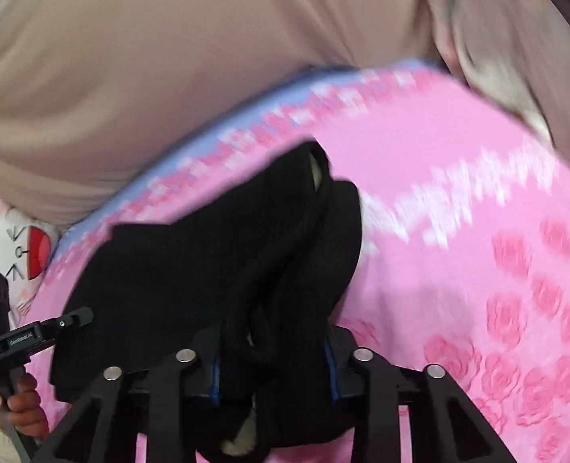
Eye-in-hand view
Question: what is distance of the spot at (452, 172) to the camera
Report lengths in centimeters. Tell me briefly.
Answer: The spot at (452, 172) appears at a camera distance of 18.3 cm.

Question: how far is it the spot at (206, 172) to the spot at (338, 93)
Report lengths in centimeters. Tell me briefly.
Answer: The spot at (206, 172) and the spot at (338, 93) are 24.3 cm apart.

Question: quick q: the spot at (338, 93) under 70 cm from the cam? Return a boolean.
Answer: true

